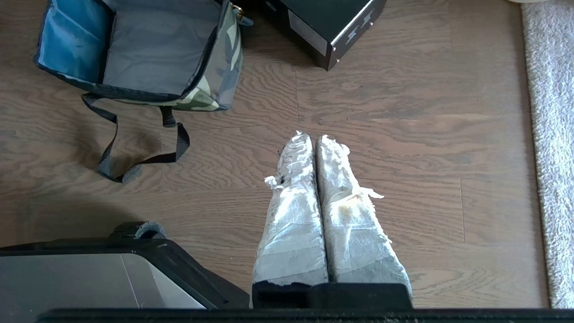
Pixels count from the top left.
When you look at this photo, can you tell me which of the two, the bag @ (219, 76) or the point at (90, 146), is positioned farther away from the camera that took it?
The point at (90, 146), by depth.
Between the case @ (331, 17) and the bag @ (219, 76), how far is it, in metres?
0.217 m or so.
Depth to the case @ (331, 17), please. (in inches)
18.2 in or so.
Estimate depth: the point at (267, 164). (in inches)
Its depth is about 23.7 in.
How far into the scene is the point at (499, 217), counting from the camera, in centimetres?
The point at (499, 217) sits about 56.2 cm away.
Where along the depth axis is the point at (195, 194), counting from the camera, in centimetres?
Roughly 61.3 cm.
